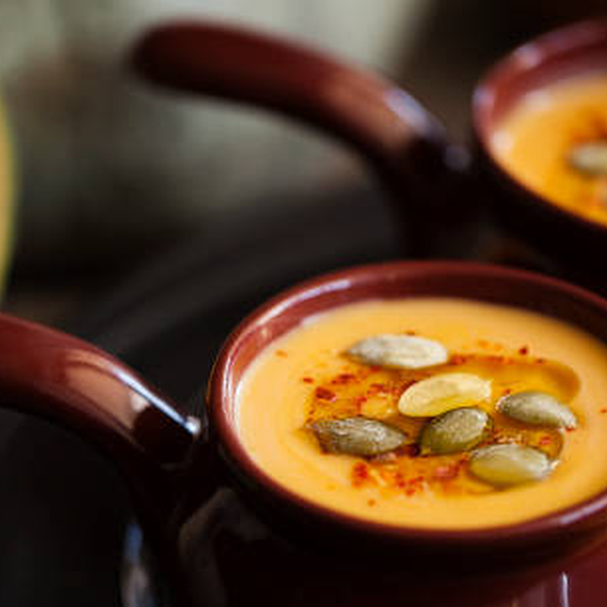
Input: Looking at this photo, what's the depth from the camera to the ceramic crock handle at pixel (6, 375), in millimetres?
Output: 433 mm
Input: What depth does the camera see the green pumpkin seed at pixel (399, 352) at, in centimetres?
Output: 43.6 cm
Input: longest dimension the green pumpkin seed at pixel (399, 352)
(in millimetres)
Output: 21 mm
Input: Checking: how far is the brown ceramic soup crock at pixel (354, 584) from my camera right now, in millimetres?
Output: 399 mm
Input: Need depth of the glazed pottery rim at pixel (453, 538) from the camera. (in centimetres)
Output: 38.4 cm
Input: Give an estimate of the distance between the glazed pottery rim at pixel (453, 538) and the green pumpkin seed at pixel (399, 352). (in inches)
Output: 2.5 in
